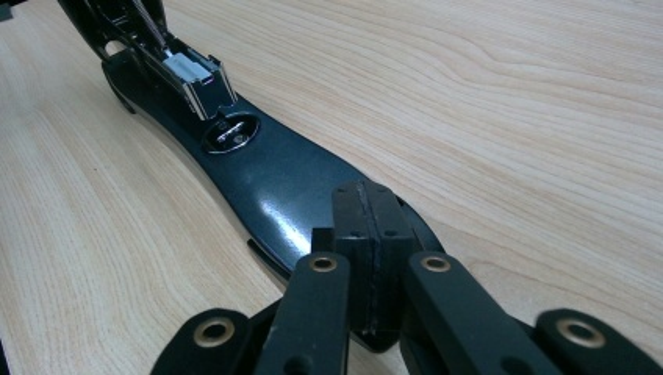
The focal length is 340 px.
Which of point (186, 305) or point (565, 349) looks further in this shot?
point (186, 305)

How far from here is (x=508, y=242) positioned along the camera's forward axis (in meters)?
0.12

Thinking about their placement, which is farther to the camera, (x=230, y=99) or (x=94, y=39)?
(x=94, y=39)

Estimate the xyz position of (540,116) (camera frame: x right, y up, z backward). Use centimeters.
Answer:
(9.6, 3.3, -15.3)

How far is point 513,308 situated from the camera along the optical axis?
0.10 m

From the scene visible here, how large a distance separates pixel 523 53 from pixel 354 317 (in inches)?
7.02

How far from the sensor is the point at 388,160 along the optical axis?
0.493 feet

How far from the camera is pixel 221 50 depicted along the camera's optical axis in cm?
23.4

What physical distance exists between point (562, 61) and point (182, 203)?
0.664 feet

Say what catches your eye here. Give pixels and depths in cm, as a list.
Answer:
- metal staple channel [188, 74]: 14.1 cm

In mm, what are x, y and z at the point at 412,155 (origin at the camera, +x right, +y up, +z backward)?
(36, 15, -150)

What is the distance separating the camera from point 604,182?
0.420ft

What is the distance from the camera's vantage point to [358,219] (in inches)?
3.33

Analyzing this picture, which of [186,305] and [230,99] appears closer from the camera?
[186,305]

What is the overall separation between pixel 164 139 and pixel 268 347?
0.16 metres

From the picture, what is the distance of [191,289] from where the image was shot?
0.407ft

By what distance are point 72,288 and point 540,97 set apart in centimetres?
21.9

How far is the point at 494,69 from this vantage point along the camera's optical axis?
180 millimetres
